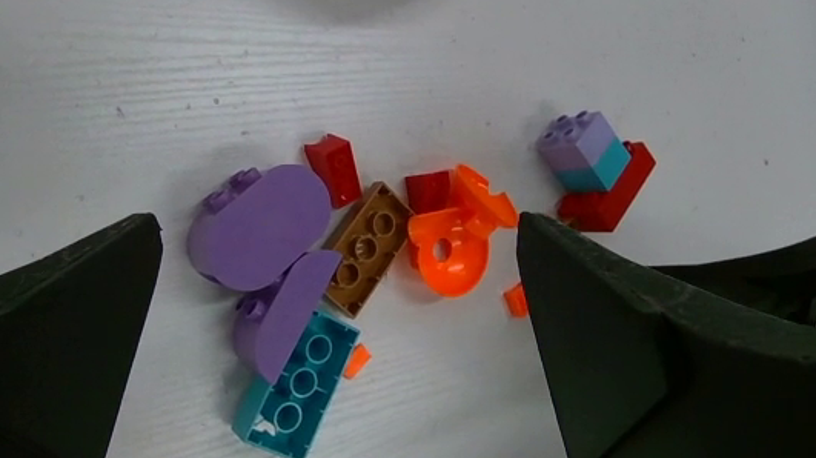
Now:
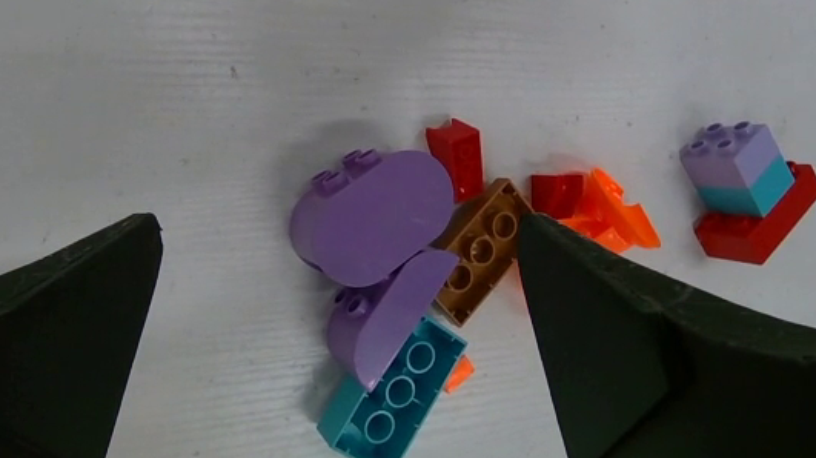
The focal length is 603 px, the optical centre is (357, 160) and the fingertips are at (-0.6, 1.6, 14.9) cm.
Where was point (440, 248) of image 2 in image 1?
[327, 249]
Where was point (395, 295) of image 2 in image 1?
[286, 295]
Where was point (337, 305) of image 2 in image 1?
[238, 312]
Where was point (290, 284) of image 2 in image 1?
[193, 299]
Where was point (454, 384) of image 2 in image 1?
[353, 371]
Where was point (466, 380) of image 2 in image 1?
[365, 366]
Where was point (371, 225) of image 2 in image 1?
[257, 234]
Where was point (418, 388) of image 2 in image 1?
[320, 377]
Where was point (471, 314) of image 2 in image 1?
[362, 305]
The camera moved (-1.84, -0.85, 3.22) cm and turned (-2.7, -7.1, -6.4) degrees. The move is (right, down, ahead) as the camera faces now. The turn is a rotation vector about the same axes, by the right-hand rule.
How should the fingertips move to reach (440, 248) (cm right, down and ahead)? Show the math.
In image 1: (327, 249)
Lens distortion: small
Without the rotation = (327, 249) rotated by (2.7, 7.1, 6.4) degrees = (394, 221)
Disparity in x = 394 - 440 = -46 px
Pixels from centre = 394 - 357 = 37 px
Depth = (focal length * move right - pixels from centre * move ahead) / disparity = (603 * (-1.84) - 37 * 3.22) / (-46) = (-1109.52 - 119.14) / (-46) = -1228.66 / (-46) = 26.7 cm
Right of the camera = (x - centre x) * depth / focal length = (440 - 357) * 26.7 / 603 = 3.7 cm
Down from the camera = (y - centre y) * depth / focal length = (248 - 160) * 26.7 / 603 = 3.9 cm
From the fingertips = (right, down, depth) - fingertips = (3.7, 3.9, 26.7) - (-0.6, 1.6, 14.9) = (4.3, 2.3, 11.8) cm
Between the fingers? no
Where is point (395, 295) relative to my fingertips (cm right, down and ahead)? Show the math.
In image 1: (286, 295)
Lens distortion: small
Without the rotation = (286, 295) rotated by (2.7, 7.1, 6.4) degrees = (348, 260)
Disparity in x = 348 - 395 = -47 px
Pixels from centre = 348 - 357 = -9 px
Depth = (focal length * move right - pixels from centre * move ahead) / disparity = (603 * (-1.84) - (-9) * 3.22) / (-47) = (-1109.52 - (-28.98)) / (-47) = -1080.54 / (-47) = 23.0 cm
Right of the camera = (x - centre x) * depth / focal length = (395 - 357) * 23.0 / 603 = 1.4 cm
Down from the camera = (y - centre y) * depth / focal length = (295 - 160) * 23.0 / 603 = 5.1 cm
From the fingertips = (right, down, depth) - fingertips = (1.4, 5.1, 23.0) - (-0.6, 1.6, 14.9) = (2.0, 3.5, 8.1) cm
Between the fingers? no
